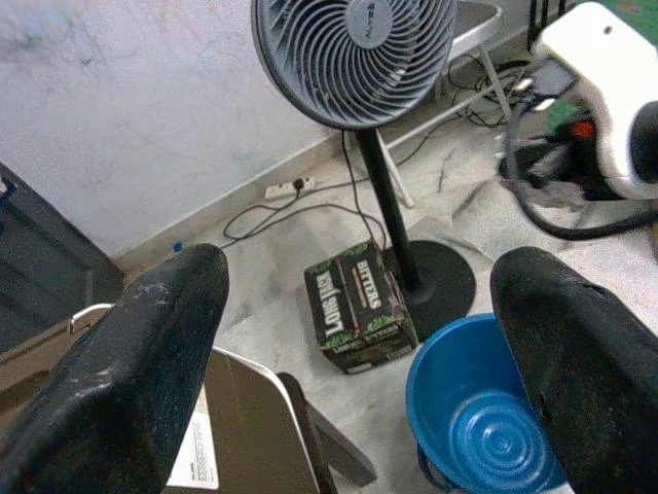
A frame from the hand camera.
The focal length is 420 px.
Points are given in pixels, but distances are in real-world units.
Going straight from point x=174, y=342 to point x=53, y=344 covers 23.6 centimeters.
Taking point x=611, y=319 as the reference, point x=450, y=275 is farther away by 91.2 centimeters.
Compared with point x=174, y=342, point x=53, y=344 is farther from the lens by 18.4 centimeters.
Point x=208, y=197 has a depth from the camera of 135.9 centimeters.
Point x=38, y=174 is at a depth of 112.8 centimeters.
Relative to the camera, point x=135, y=28 sits at a depth of 103.6 centimeters.
